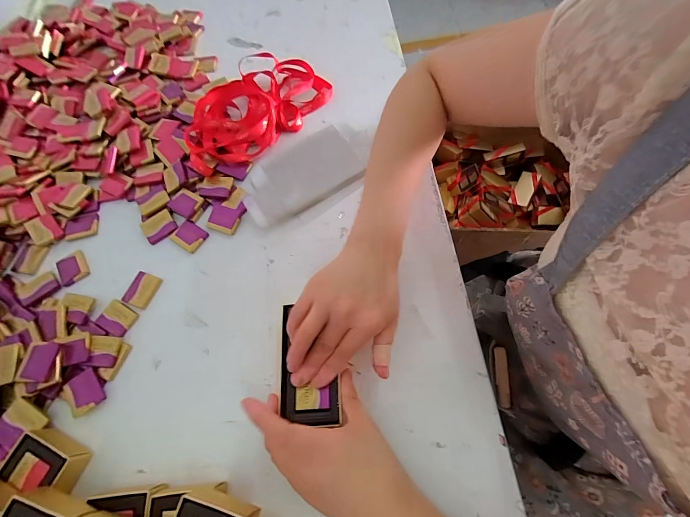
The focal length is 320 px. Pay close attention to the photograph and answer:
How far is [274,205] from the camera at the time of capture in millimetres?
402

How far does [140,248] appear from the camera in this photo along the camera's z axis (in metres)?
0.405

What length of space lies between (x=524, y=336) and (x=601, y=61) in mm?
244

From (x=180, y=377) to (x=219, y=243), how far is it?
157 mm

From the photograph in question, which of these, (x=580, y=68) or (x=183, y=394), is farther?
(x=183, y=394)

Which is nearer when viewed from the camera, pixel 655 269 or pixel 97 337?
pixel 655 269

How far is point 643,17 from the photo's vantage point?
0.569 ft

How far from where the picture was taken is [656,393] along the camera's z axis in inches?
8.03

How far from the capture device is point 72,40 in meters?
0.563

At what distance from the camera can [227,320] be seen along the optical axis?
1.189 feet

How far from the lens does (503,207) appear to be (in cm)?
96.8

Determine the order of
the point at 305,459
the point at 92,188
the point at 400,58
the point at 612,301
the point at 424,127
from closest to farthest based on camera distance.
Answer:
1. the point at 612,301
2. the point at 305,459
3. the point at 424,127
4. the point at 92,188
5. the point at 400,58

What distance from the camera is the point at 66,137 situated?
18.52 inches

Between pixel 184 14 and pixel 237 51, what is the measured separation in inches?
5.64

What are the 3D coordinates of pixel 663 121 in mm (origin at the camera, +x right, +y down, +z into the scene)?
(173, -74, 174)

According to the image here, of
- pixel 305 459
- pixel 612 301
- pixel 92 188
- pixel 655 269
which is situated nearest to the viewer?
pixel 655 269

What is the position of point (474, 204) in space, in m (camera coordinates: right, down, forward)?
(0.366, -0.152, 0.906)

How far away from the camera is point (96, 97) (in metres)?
0.476

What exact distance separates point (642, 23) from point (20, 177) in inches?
26.15

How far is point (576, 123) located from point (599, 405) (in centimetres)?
20.9

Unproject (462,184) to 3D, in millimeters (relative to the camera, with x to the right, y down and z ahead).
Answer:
(348, -219, 953)

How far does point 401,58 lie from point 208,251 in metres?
0.419

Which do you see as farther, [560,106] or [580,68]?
[560,106]
